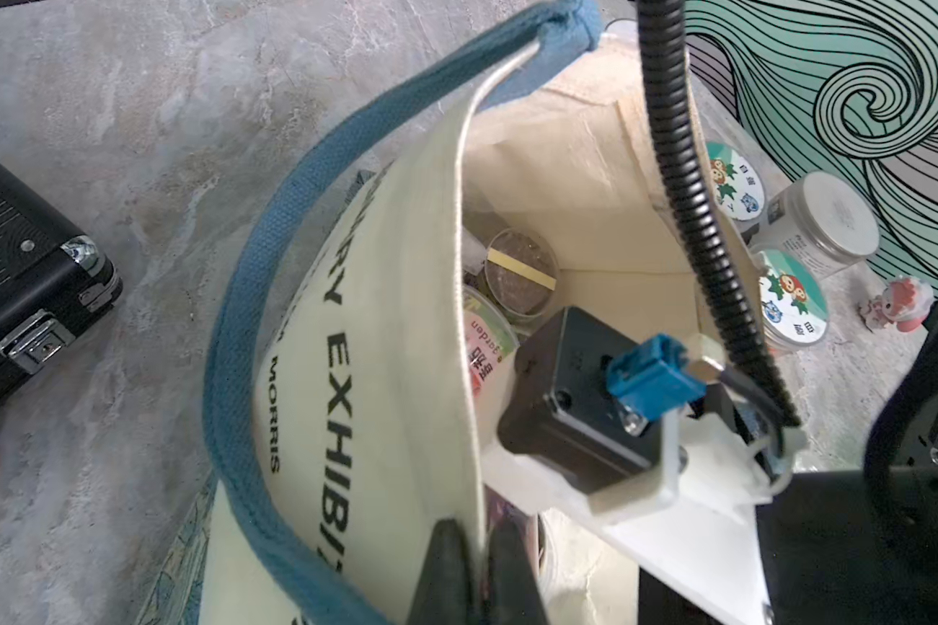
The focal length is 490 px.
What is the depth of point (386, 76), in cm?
47.3
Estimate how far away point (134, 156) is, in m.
0.362
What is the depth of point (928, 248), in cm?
60.0
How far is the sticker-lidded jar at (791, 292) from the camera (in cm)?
38.8
